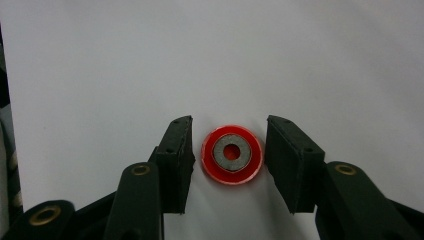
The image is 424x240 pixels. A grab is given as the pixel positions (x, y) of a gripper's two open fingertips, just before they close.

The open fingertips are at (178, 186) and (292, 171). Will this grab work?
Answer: No

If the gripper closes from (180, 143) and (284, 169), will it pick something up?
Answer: Yes

